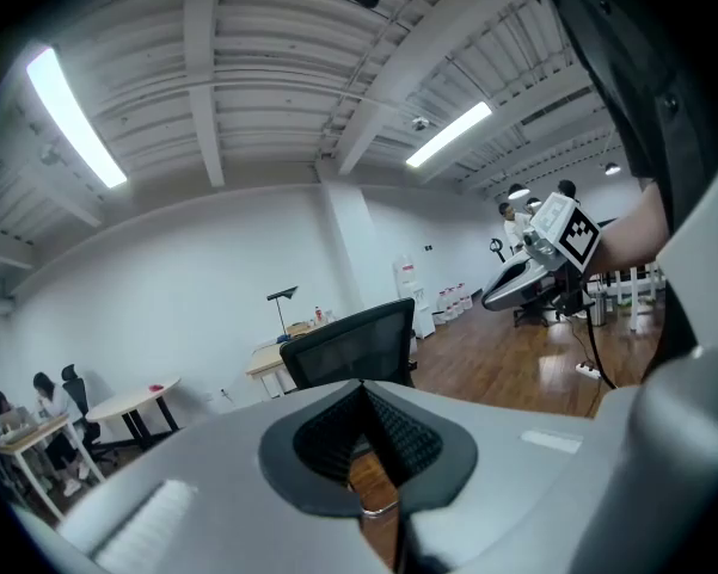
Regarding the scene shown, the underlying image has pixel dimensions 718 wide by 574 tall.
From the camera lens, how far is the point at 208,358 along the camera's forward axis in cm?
157.5

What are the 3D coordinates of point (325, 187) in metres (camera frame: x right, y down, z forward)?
(-0.459, -1.370, 2.277)

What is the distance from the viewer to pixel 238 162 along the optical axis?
178.2cm

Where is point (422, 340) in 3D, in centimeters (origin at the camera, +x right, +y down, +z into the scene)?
(96.5, 81.8, 257.6)

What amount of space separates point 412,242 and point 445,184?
90.12 inches

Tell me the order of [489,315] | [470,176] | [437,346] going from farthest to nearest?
[470,176] > [489,315] > [437,346]

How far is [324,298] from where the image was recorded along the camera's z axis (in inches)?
90.58

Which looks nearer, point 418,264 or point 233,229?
point 233,229

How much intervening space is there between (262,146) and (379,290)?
2387 millimetres

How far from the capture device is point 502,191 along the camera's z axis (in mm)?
4268

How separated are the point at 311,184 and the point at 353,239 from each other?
0.999 metres

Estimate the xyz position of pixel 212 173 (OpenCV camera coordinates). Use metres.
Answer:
(-1.605, -1.257, 1.450)

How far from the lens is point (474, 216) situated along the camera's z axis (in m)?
4.478

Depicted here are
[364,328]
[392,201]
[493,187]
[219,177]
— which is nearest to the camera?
[364,328]

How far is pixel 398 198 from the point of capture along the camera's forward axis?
10.140 feet

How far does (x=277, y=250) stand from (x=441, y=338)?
2.533 metres

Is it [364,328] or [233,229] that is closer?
[364,328]

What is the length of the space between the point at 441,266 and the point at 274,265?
10.017ft

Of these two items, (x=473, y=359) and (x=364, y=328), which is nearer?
(x=364, y=328)

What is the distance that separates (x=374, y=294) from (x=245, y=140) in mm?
2477

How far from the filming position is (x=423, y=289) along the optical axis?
2.695 m

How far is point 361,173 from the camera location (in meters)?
2.693

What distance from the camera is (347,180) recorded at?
2390 millimetres
